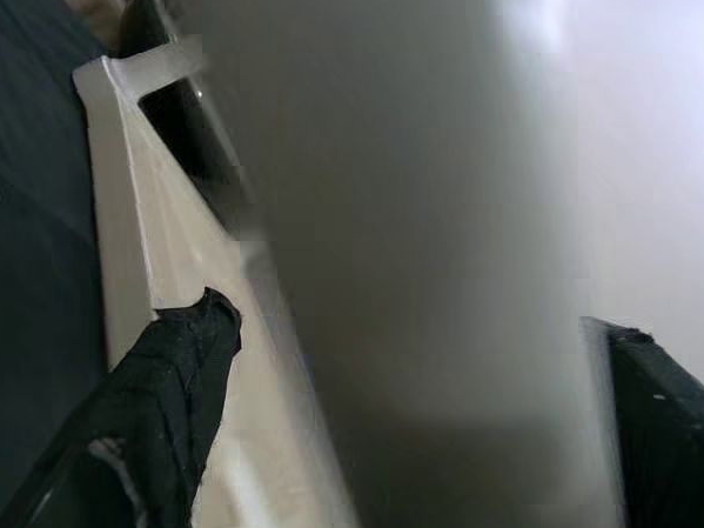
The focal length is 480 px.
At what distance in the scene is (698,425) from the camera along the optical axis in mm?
64

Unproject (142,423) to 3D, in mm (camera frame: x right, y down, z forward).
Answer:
(-27, 21, 63)

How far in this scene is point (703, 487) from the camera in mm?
59

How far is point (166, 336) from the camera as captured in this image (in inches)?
2.94

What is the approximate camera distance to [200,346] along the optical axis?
82mm

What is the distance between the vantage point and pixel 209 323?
0.276ft

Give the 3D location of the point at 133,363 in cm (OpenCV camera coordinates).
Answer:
(-2.7, 1.3, 6.2)

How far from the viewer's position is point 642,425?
0.237ft

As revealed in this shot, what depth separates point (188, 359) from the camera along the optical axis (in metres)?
0.077

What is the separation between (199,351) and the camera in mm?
81

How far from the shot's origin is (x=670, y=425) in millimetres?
68

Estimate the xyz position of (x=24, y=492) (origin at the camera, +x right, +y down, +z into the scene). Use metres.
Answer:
(-0.038, 0.026, 0.057)
